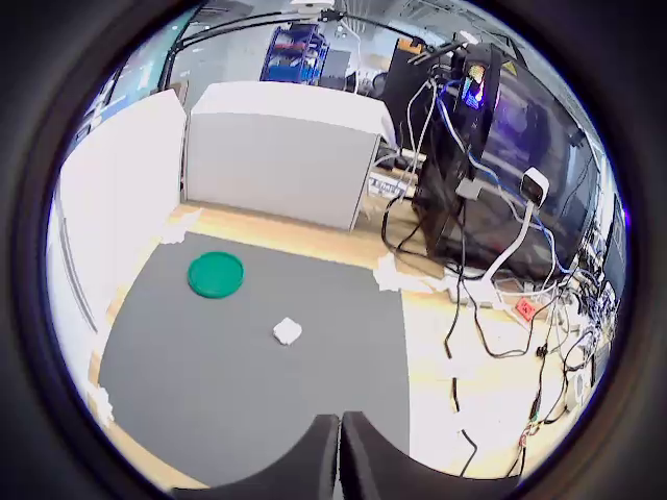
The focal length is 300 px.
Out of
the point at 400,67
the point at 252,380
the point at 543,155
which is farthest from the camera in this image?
the point at 400,67

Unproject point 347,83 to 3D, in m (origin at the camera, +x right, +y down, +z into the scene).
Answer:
(0.216, -3.454, 4.784)

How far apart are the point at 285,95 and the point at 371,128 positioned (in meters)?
0.16

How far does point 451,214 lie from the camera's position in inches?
17.85

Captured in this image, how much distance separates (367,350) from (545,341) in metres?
0.39

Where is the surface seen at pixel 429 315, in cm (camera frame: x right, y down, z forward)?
(13.4, 8.2, 40.4)

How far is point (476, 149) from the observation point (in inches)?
14.74

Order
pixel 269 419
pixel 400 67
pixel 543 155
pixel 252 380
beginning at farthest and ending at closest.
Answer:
pixel 400 67
pixel 543 155
pixel 252 380
pixel 269 419

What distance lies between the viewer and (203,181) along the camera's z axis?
48.2 centimetres

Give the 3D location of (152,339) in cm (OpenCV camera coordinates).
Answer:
(-22.2, 9.8, 26.7)

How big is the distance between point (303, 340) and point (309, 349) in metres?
0.01

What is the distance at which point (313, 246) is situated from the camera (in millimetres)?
473

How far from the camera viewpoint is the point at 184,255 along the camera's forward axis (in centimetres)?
39.1

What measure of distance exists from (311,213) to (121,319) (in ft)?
1.27

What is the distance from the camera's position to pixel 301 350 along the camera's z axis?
31.9 cm

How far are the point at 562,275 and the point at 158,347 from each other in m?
0.84

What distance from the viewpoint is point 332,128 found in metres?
0.41

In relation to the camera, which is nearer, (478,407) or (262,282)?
(478,407)

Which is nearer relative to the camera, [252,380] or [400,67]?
[252,380]

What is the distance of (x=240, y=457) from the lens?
0.19 metres

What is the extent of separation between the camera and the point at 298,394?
0.895 ft

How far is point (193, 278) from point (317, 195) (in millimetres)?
249

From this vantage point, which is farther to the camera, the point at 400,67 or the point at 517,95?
the point at 400,67
